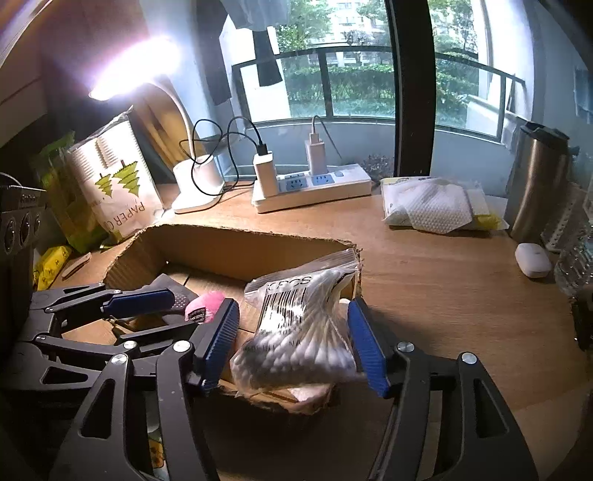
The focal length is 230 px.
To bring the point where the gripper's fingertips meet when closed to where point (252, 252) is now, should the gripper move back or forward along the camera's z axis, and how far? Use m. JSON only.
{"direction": "forward", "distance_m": 0.089}

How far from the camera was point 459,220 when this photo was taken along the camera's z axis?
23.5 cm

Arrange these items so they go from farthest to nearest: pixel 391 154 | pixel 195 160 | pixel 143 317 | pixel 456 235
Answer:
pixel 391 154 → pixel 195 160 → pixel 456 235 → pixel 143 317

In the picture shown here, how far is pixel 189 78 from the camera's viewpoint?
34.6cm

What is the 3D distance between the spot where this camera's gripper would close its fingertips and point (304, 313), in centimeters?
1.7

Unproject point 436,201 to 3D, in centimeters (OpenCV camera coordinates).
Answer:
(18.8, -5.2, 25.4)

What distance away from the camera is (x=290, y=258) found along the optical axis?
205 millimetres

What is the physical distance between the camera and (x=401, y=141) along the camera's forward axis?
1.206 feet

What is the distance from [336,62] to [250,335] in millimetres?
511

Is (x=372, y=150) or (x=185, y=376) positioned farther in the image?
(x=372, y=150)

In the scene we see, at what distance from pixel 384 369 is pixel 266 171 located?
0.29 m

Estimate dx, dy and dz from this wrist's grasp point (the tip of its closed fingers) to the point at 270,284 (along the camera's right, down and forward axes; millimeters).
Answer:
(-15, -10, 11)

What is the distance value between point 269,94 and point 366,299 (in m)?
0.50

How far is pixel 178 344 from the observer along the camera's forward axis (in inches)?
2.90

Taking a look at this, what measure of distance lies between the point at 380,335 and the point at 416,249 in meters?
0.20

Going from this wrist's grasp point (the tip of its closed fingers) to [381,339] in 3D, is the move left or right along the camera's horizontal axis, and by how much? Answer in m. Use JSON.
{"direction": "right", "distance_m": 0.034}

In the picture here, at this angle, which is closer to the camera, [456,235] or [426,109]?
[456,235]

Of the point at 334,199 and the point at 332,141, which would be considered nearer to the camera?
the point at 334,199

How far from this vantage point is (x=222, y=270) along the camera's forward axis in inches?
9.93

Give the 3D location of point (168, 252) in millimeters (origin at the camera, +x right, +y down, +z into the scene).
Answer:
(-167, 14, 274)

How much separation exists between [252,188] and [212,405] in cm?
36.8

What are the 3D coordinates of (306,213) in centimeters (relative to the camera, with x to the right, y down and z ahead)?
(2.1, -4.2, 33.8)

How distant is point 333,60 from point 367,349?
0.51 metres

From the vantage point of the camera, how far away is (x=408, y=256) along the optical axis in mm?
241

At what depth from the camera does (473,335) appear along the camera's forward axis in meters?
0.15

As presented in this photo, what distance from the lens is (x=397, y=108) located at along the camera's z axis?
13.86 inches

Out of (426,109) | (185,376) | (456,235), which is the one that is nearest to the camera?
(185,376)
